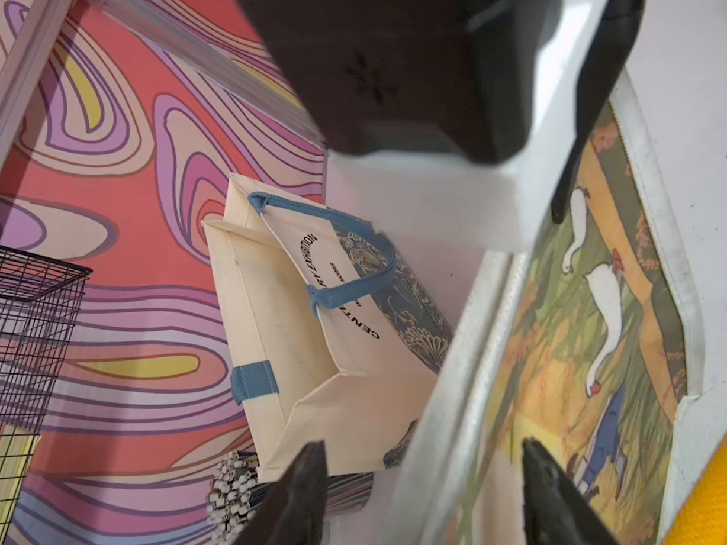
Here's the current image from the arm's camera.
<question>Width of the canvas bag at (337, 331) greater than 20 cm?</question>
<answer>Yes.</answer>
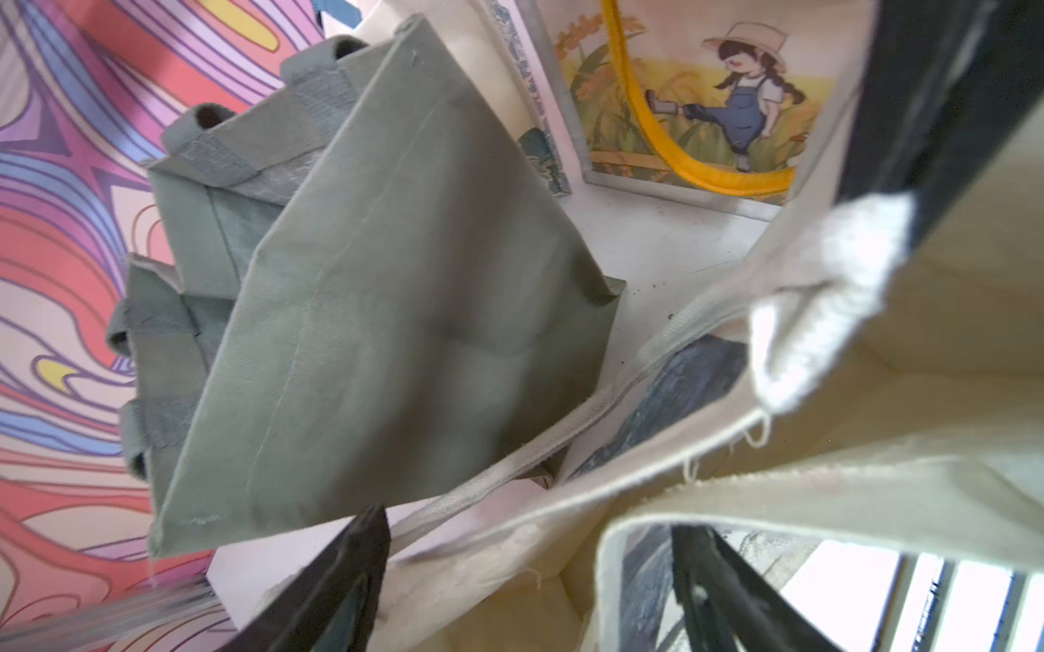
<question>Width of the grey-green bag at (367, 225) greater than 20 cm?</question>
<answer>Yes.</answer>
